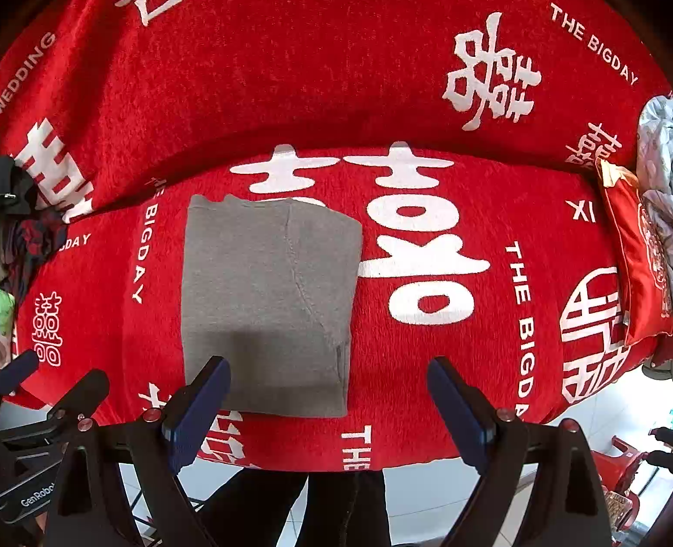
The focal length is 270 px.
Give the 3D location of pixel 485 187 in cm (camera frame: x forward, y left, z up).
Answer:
(40.9, -26.6, 15.5)

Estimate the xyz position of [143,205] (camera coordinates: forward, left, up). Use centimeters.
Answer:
(43.7, 39.7, 14.7)

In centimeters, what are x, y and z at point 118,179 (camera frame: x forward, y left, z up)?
(35.5, 40.3, 18.4)

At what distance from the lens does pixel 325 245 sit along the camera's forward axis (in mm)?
325

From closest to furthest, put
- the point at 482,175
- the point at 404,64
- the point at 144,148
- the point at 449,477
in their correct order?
the point at 404,64 → the point at 144,148 → the point at 482,175 → the point at 449,477

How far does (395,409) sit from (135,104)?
589 millimetres

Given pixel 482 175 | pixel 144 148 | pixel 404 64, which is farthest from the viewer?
pixel 482 175

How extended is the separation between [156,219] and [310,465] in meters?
0.500

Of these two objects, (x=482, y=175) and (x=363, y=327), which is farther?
(x=482, y=175)

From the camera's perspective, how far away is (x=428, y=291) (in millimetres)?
352

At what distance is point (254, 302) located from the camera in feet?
0.989

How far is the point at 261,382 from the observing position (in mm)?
289

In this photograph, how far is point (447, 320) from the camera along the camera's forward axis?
0.341m

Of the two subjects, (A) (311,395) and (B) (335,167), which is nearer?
(A) (311,395)

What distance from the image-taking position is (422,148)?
16.82 inches

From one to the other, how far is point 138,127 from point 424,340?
0.539 metres

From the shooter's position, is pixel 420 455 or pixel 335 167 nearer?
pixel 420 455

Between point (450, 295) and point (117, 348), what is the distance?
1.892 feet

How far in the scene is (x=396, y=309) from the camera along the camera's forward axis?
0.345 m

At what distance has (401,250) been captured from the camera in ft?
1.209

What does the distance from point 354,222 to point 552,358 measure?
0.406m

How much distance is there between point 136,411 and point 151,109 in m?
0.503

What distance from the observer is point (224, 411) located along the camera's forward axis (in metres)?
0.320
